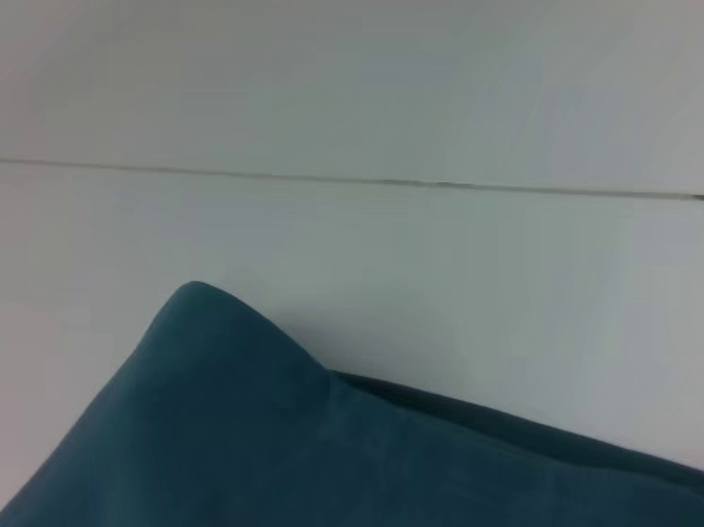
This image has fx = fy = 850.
**Question:** Does pixel (609, 222) sit beyond the 80cm mark from the camera? (Y/N)
**Answer:** N.

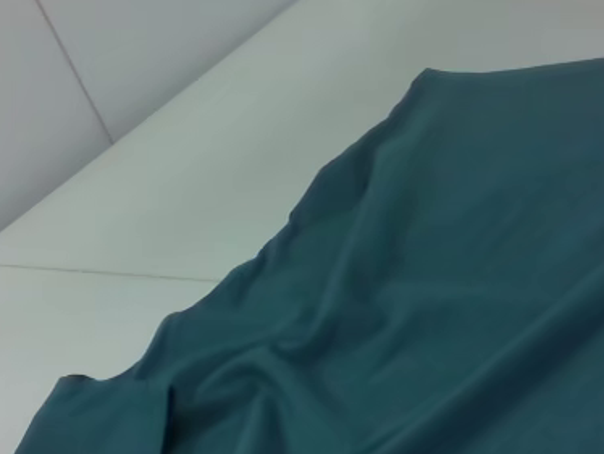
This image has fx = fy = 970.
**Question:** Does pixel (126, 139) sit beyond the 60cm mark from the camera? (Y/N)
**Answer:** Y.

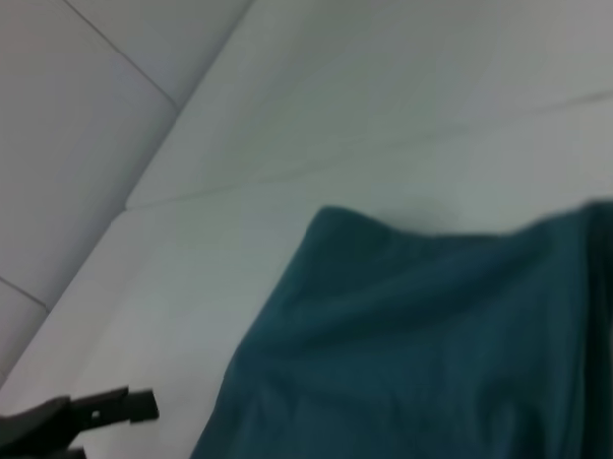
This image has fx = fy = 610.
**Question:** Does the shirt at (419, 343) sit beyond the 20cm mark from the camera? (Y/N)
**Answer:** Y.

